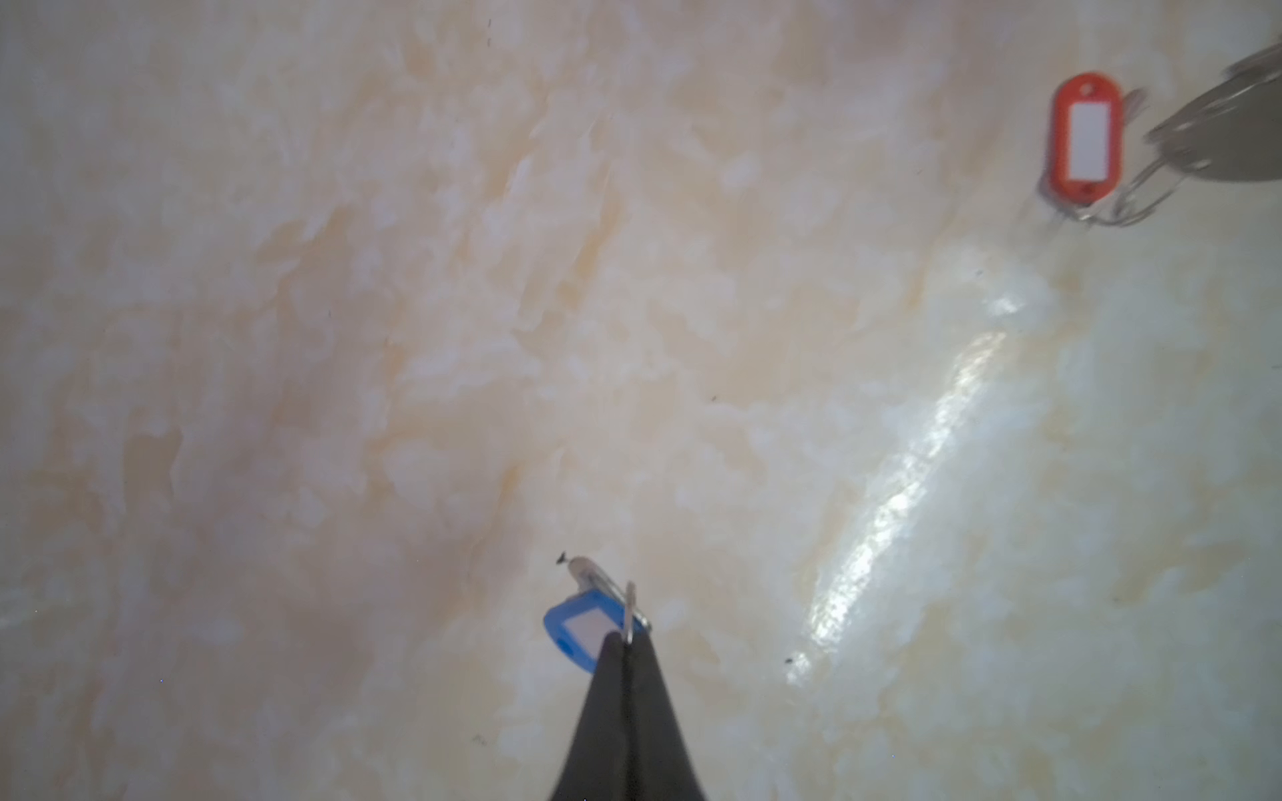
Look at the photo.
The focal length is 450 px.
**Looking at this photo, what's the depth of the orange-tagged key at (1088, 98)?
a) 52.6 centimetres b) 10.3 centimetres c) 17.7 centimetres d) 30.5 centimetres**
c

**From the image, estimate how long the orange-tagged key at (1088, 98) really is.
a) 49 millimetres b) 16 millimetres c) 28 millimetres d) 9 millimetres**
a

